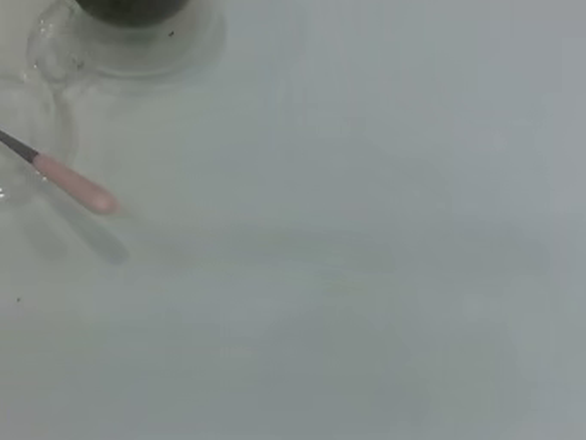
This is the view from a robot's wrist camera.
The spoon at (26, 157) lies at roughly 0.54m from the camera.
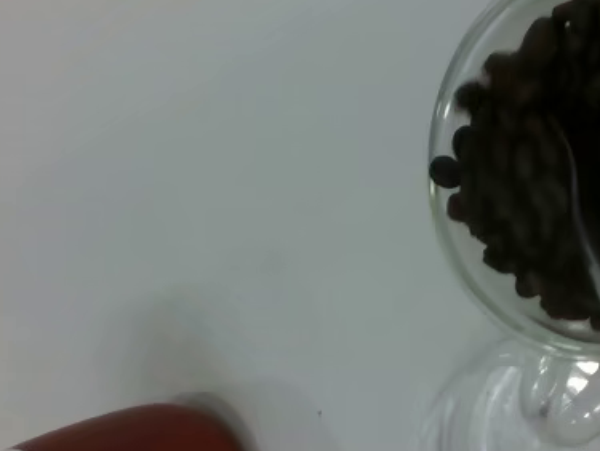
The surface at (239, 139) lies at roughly 0.41m from the camera.
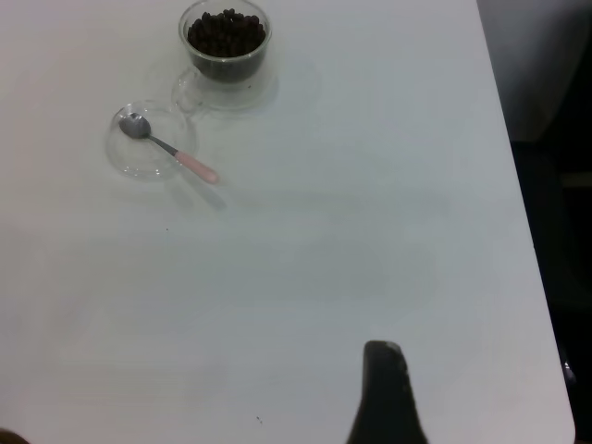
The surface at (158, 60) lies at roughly 0.60m from the camera.
